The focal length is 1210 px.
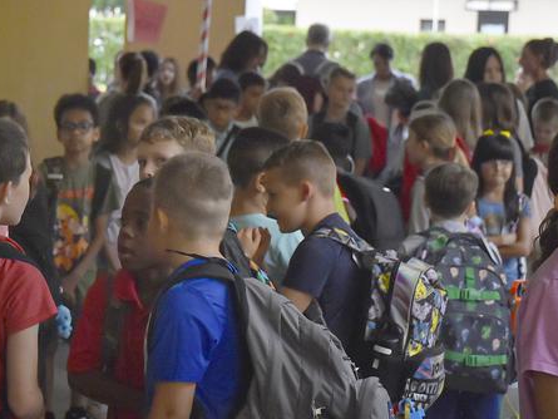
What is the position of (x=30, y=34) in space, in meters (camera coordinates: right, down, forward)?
(-2.08, -1.46, 10.00)

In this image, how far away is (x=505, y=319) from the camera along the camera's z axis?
4853mm

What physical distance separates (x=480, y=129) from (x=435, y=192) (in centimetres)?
252

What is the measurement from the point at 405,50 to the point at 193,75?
2176cm

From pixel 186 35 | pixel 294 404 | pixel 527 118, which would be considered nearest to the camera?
pixel 294 404

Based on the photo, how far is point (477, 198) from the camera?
6.23 metres

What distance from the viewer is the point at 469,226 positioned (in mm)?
5842

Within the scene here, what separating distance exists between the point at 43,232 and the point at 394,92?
5.94 metres

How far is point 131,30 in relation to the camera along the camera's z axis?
11.7m

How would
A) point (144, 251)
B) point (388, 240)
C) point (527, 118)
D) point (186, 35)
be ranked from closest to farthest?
point (144, 251) < point (388, 240) < point (527, 118) < point (186, 35)

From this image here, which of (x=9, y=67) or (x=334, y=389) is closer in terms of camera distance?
(x=334, y=389)

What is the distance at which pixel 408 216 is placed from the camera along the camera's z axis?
7.10 m

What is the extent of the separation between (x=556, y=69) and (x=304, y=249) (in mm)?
28762

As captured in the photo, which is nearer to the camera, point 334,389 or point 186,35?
point 334,389

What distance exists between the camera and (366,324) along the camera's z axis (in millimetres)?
3936

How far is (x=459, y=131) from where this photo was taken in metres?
7.28

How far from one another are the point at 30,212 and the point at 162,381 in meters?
1.85

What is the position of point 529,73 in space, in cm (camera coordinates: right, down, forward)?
(216, -117, 1046)

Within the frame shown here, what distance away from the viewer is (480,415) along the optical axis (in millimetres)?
4887

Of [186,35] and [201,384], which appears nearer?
[201,384]

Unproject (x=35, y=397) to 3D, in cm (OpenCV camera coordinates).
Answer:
(-60, 46, 297)

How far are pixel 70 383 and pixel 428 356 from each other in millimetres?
1193

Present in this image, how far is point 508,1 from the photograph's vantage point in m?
47.0
